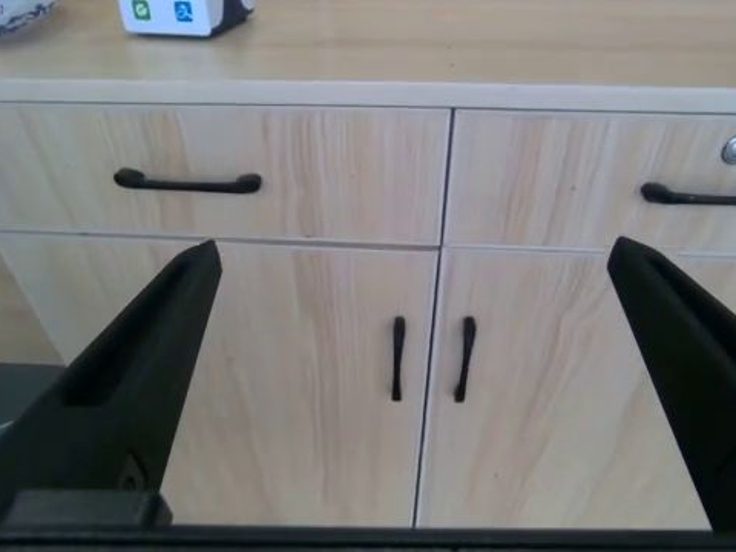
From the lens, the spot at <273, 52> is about 467 mm away.
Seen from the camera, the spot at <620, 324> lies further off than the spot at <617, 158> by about 125 mm.
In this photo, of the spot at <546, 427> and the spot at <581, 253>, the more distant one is the spot at <546, 427>.
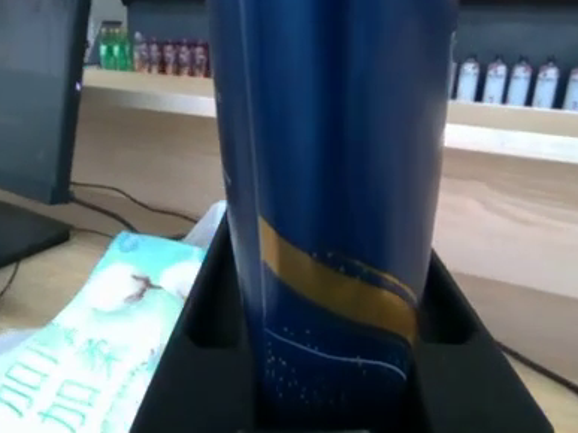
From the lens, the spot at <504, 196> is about 482 mm away.
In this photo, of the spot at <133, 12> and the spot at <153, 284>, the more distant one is the spot at <133, 12>.
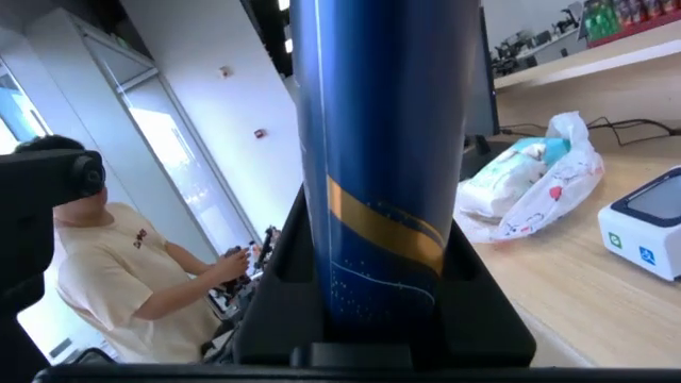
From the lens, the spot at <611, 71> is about 754 mm away.
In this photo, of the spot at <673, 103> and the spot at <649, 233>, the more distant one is the spot at <673, 103>.
